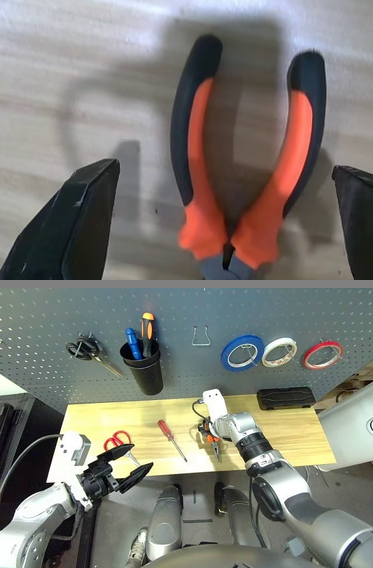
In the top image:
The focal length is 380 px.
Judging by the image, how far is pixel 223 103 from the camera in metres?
0.147

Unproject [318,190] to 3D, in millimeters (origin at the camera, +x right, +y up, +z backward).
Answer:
(53, -21, -149)

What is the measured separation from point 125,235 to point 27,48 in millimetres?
86

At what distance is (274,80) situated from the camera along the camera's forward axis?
14.4 cm

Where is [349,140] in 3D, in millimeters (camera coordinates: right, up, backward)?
(63, 0, -144)

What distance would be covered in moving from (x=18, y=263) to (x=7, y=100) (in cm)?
10.1

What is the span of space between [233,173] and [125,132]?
0.153 ft

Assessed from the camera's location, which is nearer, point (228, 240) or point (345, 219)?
point (345, 219)

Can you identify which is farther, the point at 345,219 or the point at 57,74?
the point at 57,74

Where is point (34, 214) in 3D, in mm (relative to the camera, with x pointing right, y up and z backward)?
(-66, -32, -163)

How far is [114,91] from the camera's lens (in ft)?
0.496

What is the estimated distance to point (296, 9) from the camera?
0.457 feet

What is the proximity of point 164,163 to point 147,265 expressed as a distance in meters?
0.046

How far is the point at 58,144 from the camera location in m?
0.157

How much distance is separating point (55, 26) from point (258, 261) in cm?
12.1

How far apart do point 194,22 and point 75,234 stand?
3.69 inches

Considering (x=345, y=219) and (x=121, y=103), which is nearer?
(x=345, y=219)

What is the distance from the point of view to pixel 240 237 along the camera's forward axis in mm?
143

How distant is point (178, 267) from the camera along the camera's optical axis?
160 millimetres

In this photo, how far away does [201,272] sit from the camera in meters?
0.148

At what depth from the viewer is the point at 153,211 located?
0.157 metres
